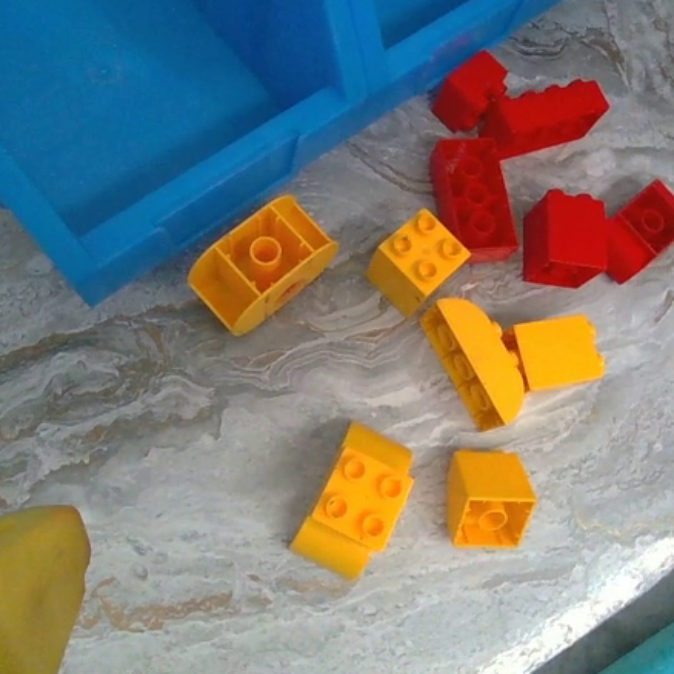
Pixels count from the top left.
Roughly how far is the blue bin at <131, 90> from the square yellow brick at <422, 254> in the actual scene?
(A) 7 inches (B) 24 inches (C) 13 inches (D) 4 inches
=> (A) 7 inches
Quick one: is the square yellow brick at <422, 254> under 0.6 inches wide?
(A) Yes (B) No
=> (B) No
